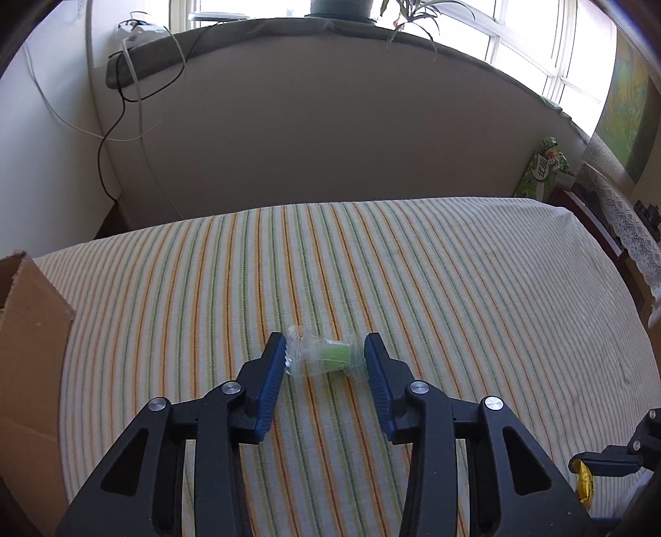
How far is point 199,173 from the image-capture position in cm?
42.9

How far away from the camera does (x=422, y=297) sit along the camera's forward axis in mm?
149

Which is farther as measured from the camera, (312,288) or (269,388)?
(312,288)

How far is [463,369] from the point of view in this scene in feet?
0.40

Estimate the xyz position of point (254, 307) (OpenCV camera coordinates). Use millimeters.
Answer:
(-39, 18, 137)

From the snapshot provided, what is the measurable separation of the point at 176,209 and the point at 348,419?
0.54m

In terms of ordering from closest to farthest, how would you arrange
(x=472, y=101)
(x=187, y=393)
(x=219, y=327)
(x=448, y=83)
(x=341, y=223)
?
(x=187, y=393), (x=219, y=327), (x=341, y=223), (x=448, y=83), (x=472, y=101)

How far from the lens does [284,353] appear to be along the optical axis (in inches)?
4.43

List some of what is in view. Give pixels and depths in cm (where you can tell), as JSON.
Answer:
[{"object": "green patterned bag", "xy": [545, 169]}, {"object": "clear wrapper", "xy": [331, 355]}, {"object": "open cardboard box", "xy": [29, 331]}, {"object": "striped tablecloth", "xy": [413, 269], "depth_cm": 16.3}, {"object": "yellow packet", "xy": [583, 481]}]

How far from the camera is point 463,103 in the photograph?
42.6cm

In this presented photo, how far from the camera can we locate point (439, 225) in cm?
19.4

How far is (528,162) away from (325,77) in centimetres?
72.0

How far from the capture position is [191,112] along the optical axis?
1.115 ft

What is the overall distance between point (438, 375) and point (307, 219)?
13.8cm

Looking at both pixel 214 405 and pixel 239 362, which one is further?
pixel 239 362

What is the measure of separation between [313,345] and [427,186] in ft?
2.01

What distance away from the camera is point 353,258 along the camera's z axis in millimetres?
165

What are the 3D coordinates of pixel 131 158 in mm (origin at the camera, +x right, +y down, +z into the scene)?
(-379, -227, 350)
